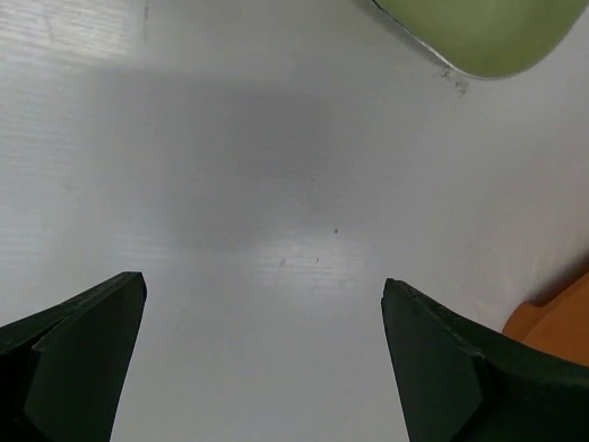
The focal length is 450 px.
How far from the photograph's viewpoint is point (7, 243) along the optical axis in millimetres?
233

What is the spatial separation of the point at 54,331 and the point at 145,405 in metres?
0.24

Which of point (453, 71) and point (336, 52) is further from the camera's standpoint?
point (453, 71)

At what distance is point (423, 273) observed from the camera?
322 millimetres

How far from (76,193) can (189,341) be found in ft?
0.40

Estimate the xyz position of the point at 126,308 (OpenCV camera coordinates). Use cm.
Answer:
(-5.1, 2.6, 13.2)

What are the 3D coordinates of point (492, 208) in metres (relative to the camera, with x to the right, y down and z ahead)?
(0.138, -0.009, 0.314)

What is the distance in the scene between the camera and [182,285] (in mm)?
273

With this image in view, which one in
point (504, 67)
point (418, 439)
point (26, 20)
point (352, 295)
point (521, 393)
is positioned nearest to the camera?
point (521, 393)

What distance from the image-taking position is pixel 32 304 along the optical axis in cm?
25.1

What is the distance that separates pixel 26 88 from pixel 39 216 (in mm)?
66

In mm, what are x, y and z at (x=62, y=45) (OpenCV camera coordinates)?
(-108, -82, 204)

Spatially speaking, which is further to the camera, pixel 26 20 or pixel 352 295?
pixel 352 295

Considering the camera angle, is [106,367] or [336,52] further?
[336,52]

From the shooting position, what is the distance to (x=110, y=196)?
23.9 cm

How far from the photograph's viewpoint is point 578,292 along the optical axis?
1.095 feet

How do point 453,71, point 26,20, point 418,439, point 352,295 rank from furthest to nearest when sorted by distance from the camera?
point 352,295 → point 453,71 → point 26,20 → point 418,439

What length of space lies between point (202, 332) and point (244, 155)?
123mm

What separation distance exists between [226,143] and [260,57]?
0.158ft

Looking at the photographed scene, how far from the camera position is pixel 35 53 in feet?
0.67

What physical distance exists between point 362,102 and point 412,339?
0.17m

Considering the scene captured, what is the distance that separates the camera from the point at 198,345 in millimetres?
294

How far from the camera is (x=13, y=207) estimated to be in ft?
0.74
